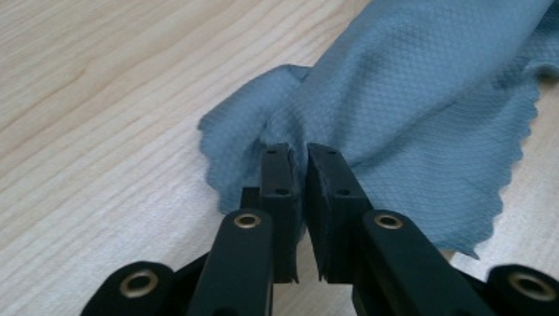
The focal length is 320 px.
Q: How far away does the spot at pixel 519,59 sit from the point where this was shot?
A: 0.153 m
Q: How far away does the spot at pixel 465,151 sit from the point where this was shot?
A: 0.125 m
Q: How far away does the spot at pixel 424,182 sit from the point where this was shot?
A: 0.115 m
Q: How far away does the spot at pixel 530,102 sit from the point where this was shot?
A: 0.144 m
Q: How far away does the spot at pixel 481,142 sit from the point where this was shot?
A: 0.128 m
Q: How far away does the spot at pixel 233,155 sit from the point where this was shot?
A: 0.114 m
